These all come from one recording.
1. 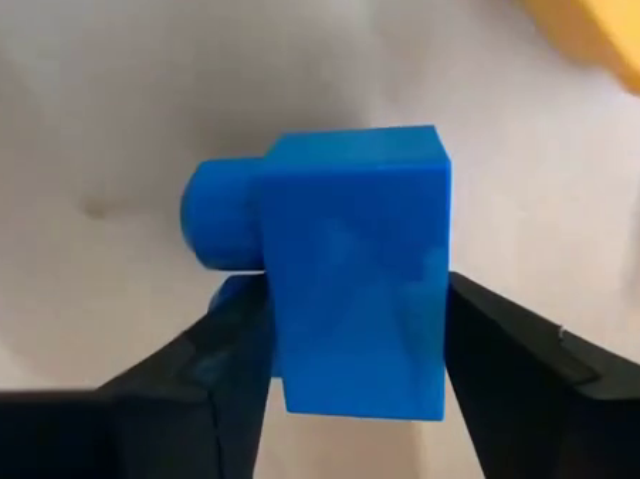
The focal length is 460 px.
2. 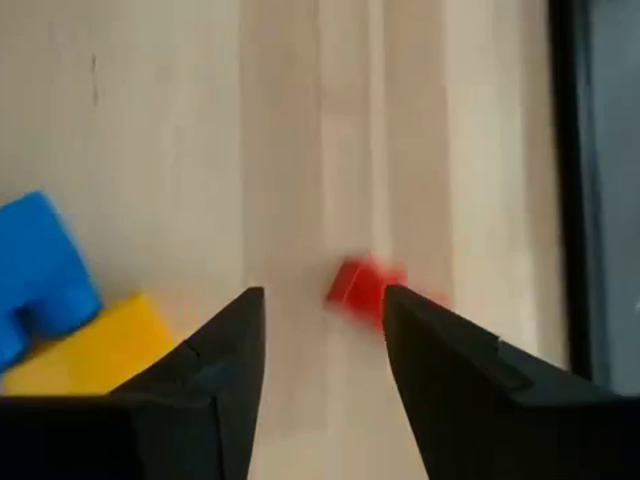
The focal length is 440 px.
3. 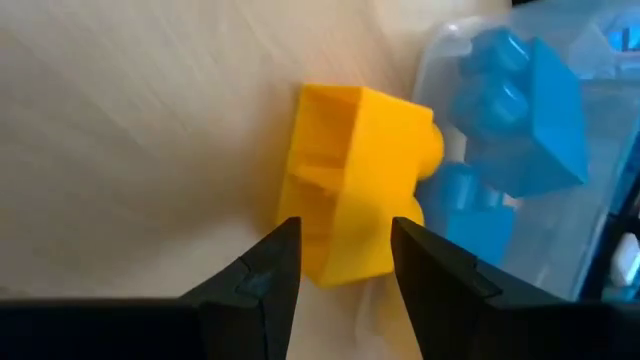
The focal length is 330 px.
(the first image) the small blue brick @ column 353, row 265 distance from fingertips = 2.1 centimeters.
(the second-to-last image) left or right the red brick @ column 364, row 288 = Right.
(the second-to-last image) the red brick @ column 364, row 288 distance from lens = 24.2 centimeters.
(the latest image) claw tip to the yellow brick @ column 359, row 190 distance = 1.6 centimeters.
